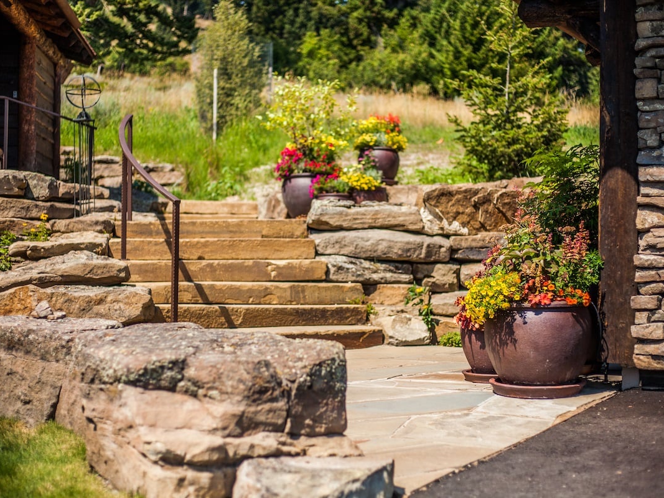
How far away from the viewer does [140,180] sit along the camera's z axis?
10881 millimetres

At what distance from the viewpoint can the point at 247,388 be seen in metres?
2.55

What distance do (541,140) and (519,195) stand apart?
2.42 metres

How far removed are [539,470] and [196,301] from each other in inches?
172

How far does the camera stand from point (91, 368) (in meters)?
2.77

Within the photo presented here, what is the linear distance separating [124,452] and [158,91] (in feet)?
50.0

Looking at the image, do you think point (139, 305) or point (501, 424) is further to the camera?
point (139, 305)

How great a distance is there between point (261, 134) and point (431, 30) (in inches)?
366

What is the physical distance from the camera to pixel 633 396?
14.0 feet

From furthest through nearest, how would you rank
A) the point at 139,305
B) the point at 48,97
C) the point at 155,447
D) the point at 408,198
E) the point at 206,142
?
the point at 206,142 > the point at 48,97 > the point at 408,198 > the point at 139,305 > the point at 155,447

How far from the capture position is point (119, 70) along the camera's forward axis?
22.9m

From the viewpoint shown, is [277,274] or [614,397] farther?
[277,274]

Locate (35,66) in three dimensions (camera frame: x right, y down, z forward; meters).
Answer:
(-3.83, -2.35, 9.62)

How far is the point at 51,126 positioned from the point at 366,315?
20.7ft

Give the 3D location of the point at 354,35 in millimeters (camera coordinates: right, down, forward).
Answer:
(752, -7151, 24820)

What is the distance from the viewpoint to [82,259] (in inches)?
237

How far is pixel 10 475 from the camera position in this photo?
2.84 meters

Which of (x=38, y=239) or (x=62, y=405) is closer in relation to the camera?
(x=62, y=405)

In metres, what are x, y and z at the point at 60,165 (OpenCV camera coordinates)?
(-4.03, -1.23, 11.01)

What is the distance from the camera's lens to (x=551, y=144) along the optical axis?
31.6 ft

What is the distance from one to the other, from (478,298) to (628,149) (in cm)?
130

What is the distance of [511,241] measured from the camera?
4.76m

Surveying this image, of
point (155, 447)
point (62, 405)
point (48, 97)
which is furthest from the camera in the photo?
point (48, 97)
